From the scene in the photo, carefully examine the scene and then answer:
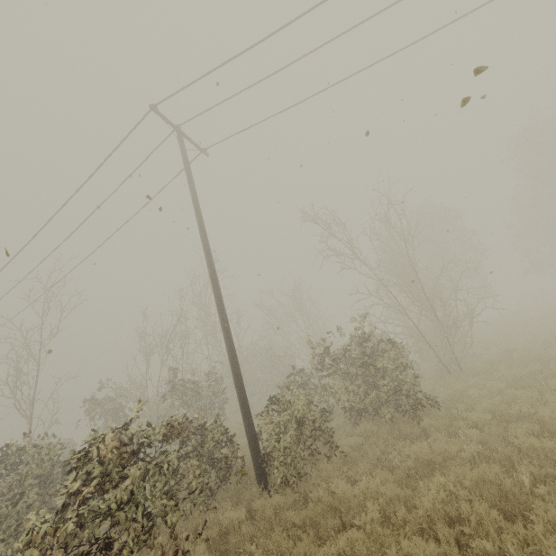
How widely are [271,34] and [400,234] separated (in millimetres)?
11118

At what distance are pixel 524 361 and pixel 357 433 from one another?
25.8 feet

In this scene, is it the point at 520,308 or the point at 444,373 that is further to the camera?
the point at 520,308

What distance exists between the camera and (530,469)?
16.3 feet

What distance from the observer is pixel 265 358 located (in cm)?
2591

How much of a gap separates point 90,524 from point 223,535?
257 cm

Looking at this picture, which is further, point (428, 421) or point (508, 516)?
point (428, 421)

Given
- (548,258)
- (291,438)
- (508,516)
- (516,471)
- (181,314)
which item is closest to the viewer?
(508,516)

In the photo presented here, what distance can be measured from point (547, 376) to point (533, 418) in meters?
4.25

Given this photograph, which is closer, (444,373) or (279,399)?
(279,399)

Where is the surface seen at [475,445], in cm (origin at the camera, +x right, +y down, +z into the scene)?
(428, 366, 628)

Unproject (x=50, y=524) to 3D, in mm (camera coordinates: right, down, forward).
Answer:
(-3910, 4223, 4833)

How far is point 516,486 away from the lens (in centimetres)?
452

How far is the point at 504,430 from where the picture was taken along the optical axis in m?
6.85

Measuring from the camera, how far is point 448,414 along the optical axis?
820 centimetres

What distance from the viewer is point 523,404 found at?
301 inches

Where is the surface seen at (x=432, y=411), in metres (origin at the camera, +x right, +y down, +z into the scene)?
(5.25, 4.55, 9.80)

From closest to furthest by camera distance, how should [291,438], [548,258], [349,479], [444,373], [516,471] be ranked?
[516,471], [349,479], [291,438], [444,373], [548,258]

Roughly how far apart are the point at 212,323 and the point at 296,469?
55.7 feet

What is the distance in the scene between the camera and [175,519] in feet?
14.9

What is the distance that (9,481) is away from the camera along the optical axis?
7.81 m

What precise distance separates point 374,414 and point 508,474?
176 inches

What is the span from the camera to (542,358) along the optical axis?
1100 cm
